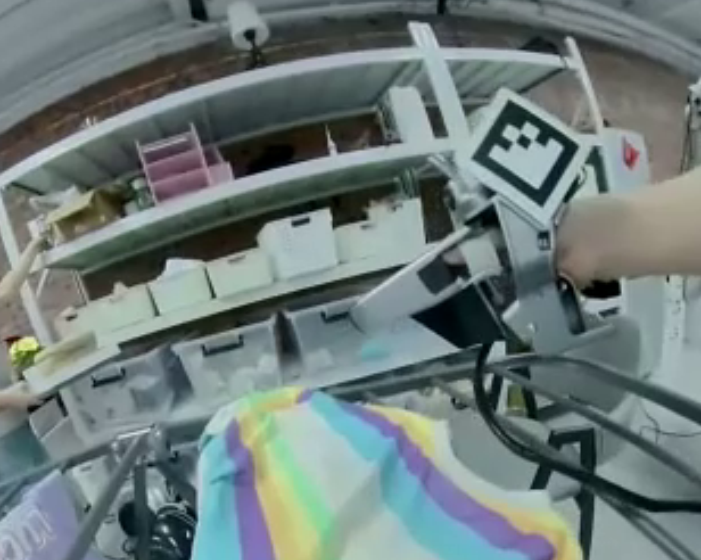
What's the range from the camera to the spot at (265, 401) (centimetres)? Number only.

41.0

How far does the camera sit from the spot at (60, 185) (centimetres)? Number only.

141.1

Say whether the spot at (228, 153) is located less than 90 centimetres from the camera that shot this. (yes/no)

No.

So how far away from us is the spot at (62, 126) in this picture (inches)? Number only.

65.0

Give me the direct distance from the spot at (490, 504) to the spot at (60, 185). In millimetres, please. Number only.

2055

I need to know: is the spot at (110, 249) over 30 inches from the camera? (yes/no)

Yes.

